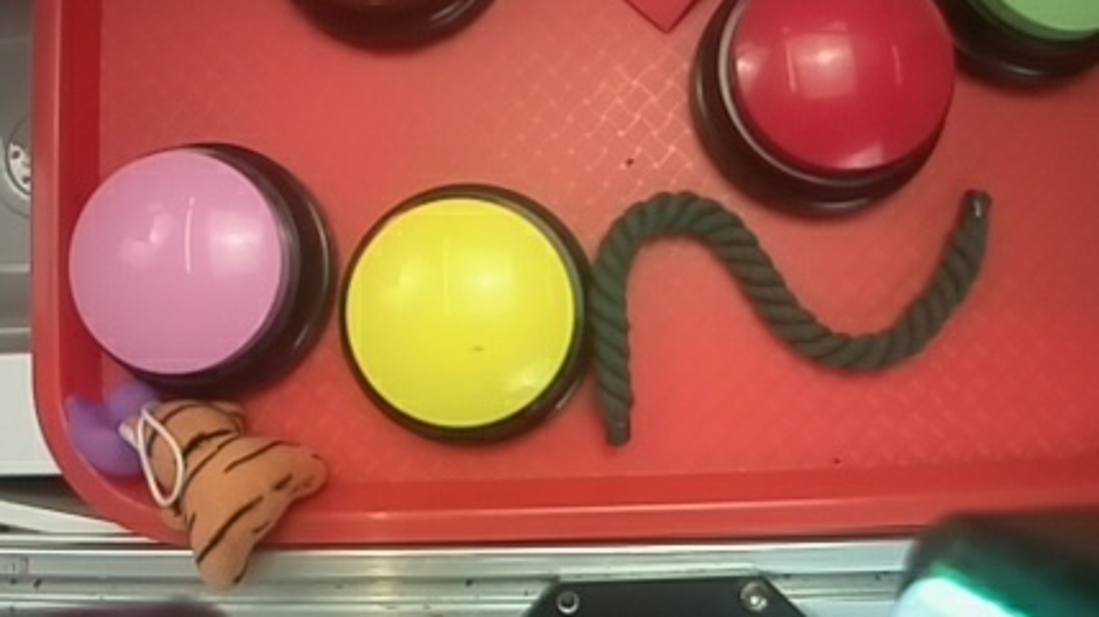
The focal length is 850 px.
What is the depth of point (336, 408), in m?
0.293
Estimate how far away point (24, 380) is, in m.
0.292
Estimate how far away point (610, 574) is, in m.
0.282
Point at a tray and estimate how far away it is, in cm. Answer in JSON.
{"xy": [580, 108], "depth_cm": 29.6}
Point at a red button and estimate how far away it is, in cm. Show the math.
Position in the image: (838, 65)
Endpoints: (723, 70), (954, 70)
Size in the image = 954 − 723 = 231 px
True size ≈ 7.5 cm
Distance = focal length × true size ÷ size in the image = 850 × 7.5 ÷ 231 = 27.6 cm
